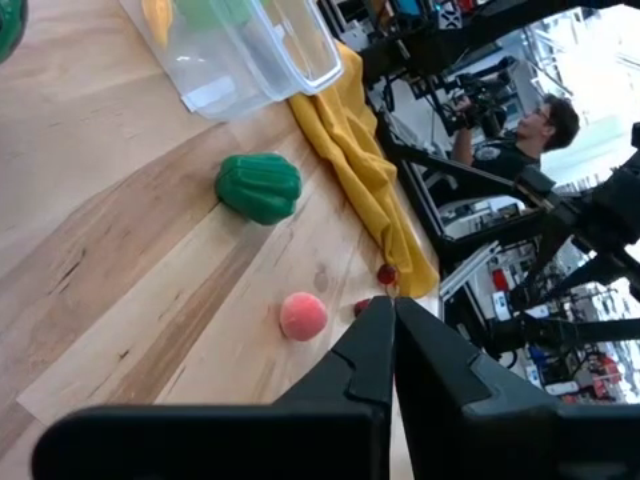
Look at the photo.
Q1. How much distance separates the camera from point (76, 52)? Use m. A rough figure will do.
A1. 0.23m

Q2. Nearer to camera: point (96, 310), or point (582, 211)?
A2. Point (96, 310)

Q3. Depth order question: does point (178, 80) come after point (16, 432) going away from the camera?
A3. Yes

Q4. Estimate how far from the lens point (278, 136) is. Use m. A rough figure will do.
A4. 0.41m

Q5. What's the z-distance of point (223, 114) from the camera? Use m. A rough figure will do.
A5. 0.30m

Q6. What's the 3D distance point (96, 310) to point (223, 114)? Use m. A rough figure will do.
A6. 0.16m

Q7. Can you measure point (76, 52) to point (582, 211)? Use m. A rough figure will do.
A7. 0.43m

